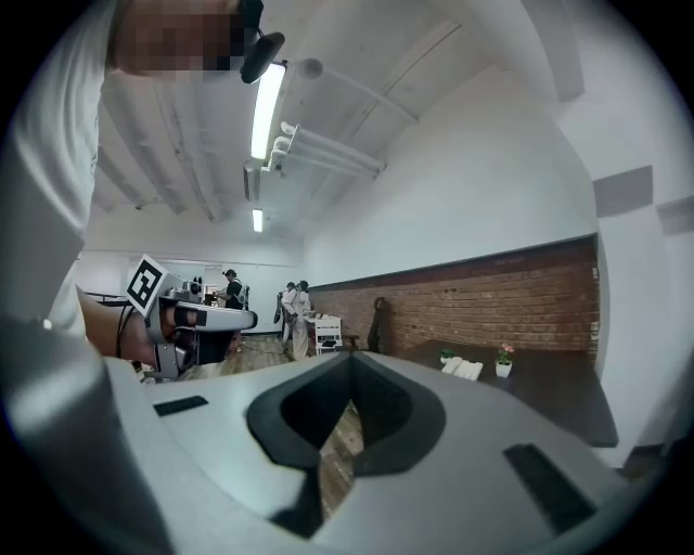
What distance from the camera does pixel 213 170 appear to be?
2.29 m

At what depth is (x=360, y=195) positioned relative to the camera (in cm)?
239.0

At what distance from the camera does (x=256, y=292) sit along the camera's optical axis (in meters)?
4.42

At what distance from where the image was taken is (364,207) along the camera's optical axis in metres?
2.26

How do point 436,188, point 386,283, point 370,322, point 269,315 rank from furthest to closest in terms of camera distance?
point 269,315 > point 370,322 > point 386,283 > point 436,188

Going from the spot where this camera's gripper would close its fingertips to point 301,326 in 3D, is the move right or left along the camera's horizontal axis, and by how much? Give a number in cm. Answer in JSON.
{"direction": "left", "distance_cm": 90.8}

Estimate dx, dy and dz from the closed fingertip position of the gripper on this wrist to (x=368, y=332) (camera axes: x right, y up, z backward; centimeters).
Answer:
(24.8, -82.7, -214.6)

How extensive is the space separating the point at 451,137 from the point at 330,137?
159.7 centimetres

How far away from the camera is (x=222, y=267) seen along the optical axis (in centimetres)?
404.4

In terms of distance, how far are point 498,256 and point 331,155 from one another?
195.4 cm

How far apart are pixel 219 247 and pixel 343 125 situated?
4.61 metres

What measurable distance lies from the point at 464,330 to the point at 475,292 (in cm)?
32.3

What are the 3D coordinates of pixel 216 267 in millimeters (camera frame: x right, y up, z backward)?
(-3912, 108, -3956)

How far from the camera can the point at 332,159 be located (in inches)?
70.82

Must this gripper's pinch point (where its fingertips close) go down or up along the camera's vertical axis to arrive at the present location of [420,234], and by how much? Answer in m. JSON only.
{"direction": "up", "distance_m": 0.390}

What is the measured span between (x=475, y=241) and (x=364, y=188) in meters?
1.79

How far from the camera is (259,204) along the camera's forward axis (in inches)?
124.36

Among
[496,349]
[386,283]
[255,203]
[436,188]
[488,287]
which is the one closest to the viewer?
[496,349]

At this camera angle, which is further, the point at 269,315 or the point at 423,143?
the point at 269,315

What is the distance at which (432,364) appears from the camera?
85.4cm

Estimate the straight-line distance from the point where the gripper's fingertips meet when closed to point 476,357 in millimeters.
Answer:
1196

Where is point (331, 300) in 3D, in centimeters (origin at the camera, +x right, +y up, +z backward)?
(-43.0, -64.2, -345.8)

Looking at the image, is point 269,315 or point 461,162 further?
point 269,315

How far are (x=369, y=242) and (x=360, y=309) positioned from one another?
1036mm

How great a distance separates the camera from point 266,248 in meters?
4.69

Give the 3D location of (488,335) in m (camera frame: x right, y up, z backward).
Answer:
(1.020, -0.481, -0.960)

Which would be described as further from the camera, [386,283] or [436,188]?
[386,283]
